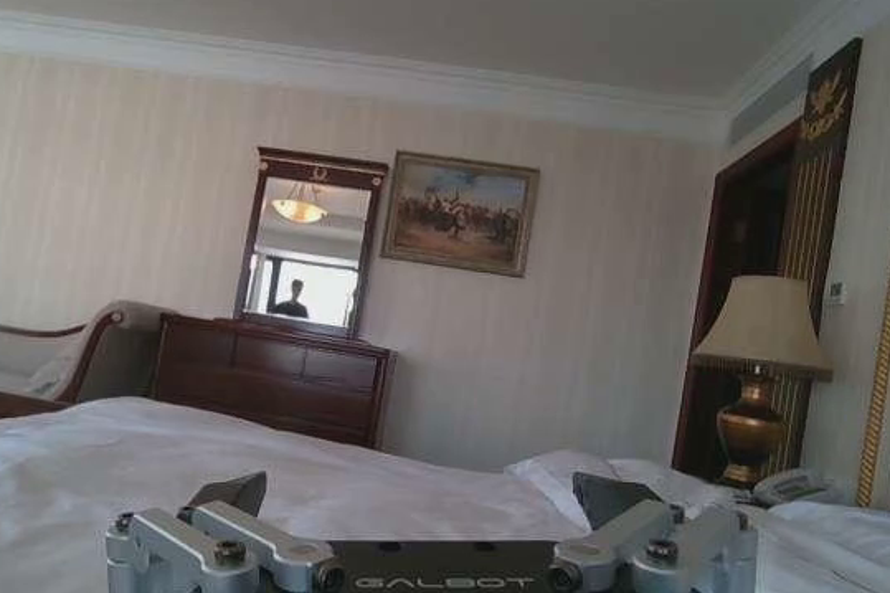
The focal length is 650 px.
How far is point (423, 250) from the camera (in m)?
3.582
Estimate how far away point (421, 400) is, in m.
3.557
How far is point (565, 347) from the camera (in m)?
3.510
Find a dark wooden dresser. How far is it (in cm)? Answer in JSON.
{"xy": [289, 380], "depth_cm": 313.2}
